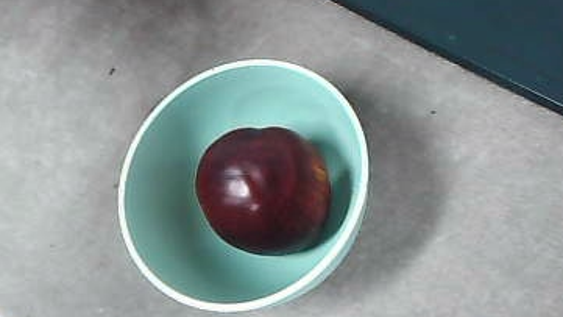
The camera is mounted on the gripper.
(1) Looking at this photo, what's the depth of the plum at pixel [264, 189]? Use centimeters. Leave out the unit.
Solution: 30.4
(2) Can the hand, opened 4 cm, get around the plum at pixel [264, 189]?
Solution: No
